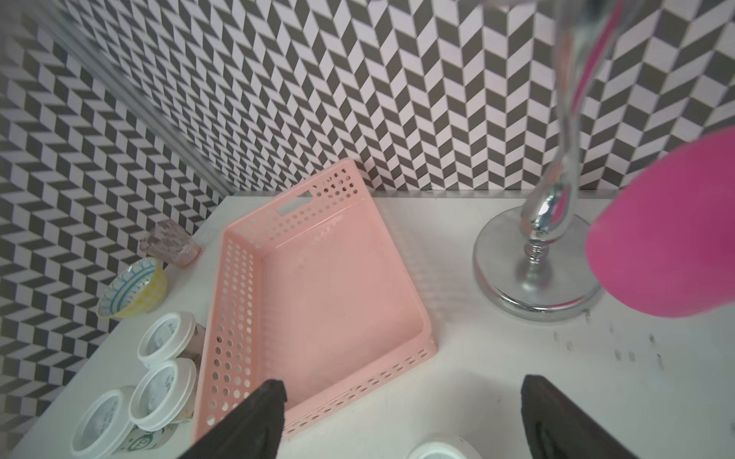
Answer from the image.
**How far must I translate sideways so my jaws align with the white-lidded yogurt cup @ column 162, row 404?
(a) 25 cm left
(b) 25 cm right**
a

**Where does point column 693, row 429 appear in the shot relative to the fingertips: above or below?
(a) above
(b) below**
b

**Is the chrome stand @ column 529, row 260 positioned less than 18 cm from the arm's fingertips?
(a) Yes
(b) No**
b

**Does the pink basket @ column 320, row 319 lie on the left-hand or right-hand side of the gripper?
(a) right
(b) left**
b

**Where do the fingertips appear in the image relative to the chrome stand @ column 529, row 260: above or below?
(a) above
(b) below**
b

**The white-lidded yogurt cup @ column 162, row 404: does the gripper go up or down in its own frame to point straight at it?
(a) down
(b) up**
a

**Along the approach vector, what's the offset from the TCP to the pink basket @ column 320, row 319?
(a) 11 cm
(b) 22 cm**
b

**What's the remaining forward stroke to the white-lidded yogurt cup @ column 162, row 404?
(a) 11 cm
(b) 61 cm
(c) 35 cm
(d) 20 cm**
a

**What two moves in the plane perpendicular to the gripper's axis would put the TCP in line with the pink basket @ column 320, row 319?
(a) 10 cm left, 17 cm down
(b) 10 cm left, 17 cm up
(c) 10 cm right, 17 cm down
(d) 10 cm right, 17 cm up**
a

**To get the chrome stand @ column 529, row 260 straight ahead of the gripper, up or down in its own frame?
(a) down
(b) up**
a

